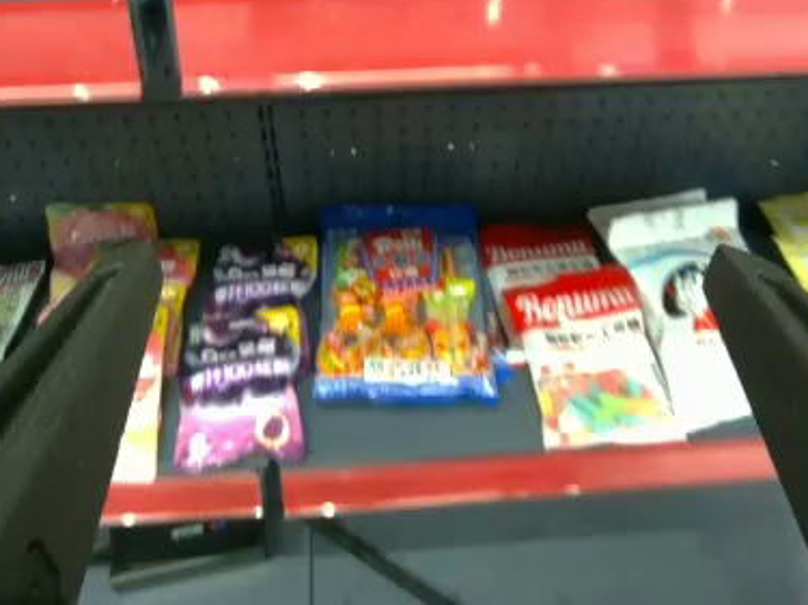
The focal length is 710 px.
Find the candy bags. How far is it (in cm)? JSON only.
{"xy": [397, 308], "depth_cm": 64.1}
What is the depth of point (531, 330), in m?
0.63
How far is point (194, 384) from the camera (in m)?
0.61
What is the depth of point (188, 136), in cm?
66.7
